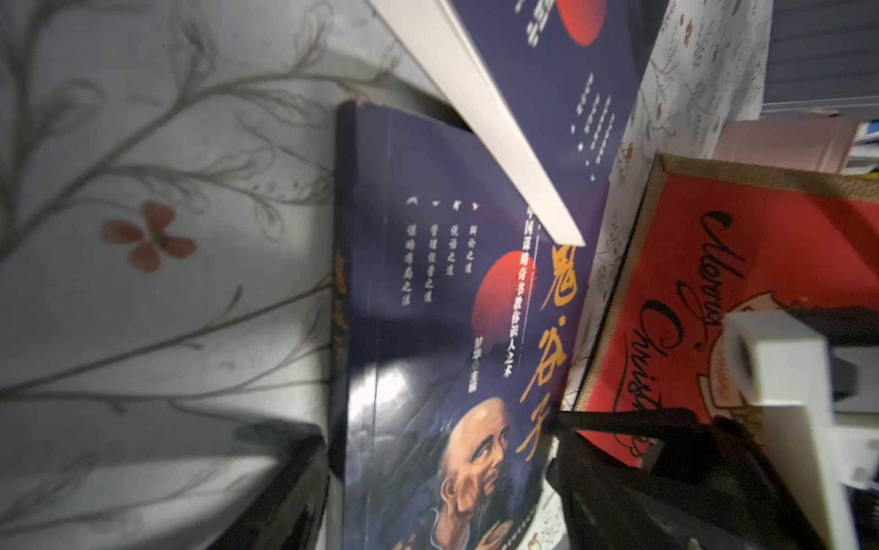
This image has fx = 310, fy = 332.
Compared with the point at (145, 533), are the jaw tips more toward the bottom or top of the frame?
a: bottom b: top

b

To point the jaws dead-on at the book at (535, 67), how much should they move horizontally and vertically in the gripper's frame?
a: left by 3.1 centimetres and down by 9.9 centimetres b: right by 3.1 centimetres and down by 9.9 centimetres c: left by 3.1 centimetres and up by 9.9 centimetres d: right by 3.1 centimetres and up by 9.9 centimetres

d

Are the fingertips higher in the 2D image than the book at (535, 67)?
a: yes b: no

b

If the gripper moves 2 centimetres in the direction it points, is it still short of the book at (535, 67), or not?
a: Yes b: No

a

